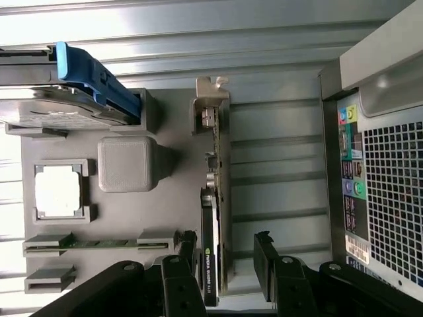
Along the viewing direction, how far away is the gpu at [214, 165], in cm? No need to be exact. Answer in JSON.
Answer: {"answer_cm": 20}
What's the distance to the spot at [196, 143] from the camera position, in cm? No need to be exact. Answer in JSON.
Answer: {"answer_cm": 27}
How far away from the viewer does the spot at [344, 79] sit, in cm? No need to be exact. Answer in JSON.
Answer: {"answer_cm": 22}
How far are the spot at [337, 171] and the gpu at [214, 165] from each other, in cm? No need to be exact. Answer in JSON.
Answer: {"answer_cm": 14}
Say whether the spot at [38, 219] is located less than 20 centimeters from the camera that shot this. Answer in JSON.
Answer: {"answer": false}
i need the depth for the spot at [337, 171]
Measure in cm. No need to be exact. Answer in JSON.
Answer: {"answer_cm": 26}
